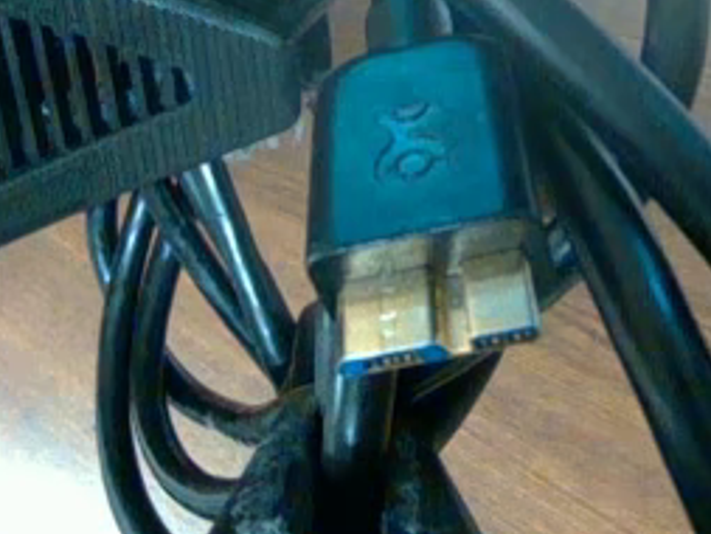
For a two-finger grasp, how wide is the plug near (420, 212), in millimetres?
19 mm
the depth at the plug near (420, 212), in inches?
3.1 in
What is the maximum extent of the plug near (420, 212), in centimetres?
2.9 cm
